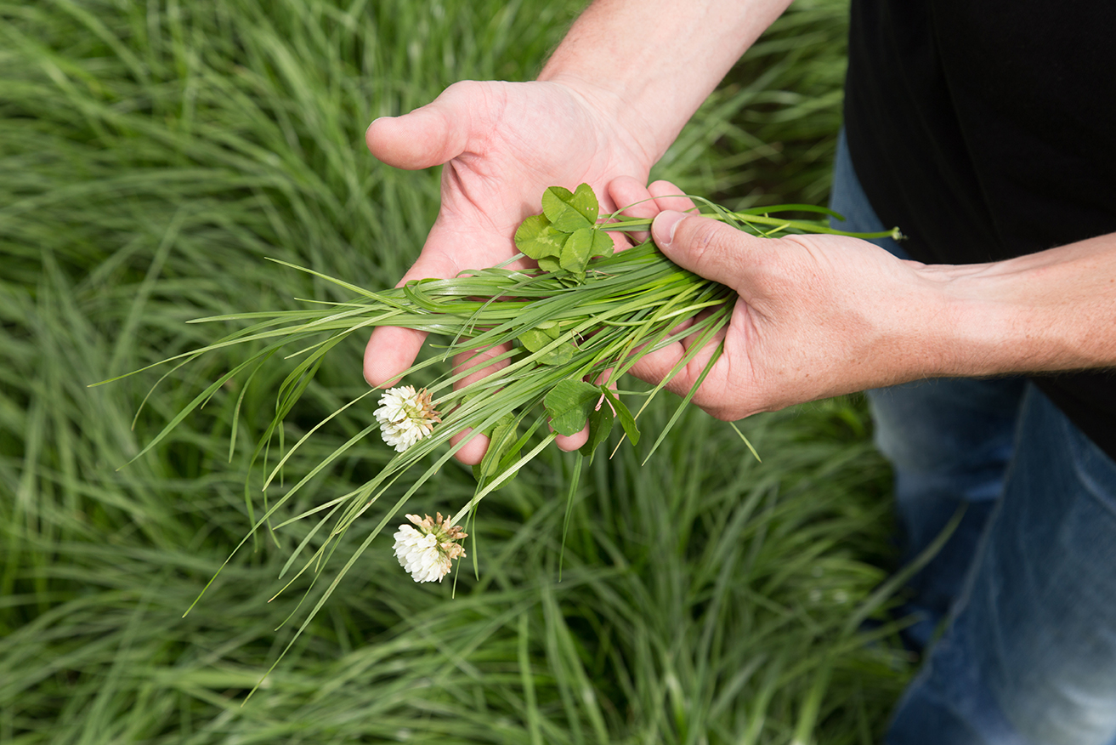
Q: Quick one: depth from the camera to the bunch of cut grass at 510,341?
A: About 45.4 cm
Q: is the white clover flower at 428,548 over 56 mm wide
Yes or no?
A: No
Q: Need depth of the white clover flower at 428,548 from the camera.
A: About 37.4 cm
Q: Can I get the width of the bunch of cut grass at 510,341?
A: About 12.9 cm
